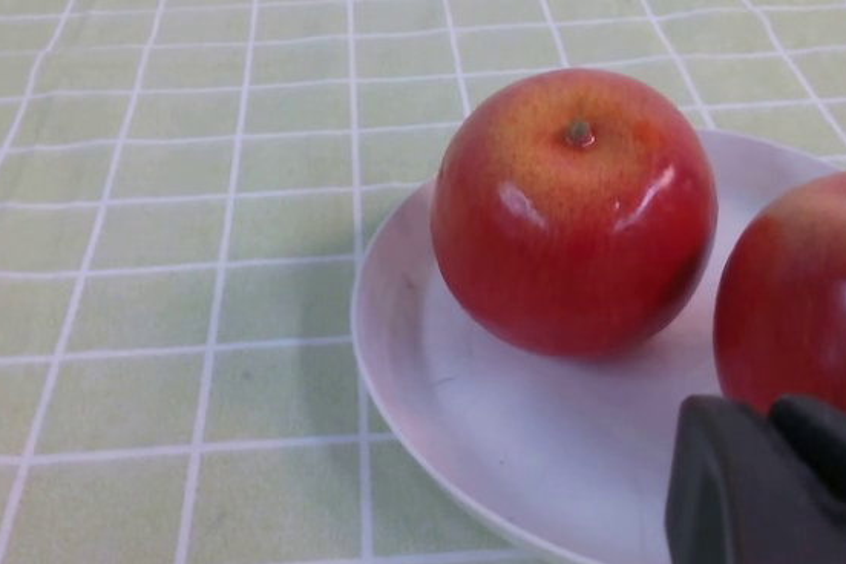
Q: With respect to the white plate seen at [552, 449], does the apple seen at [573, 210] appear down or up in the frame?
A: up
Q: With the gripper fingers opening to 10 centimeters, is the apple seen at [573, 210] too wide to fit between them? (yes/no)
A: no
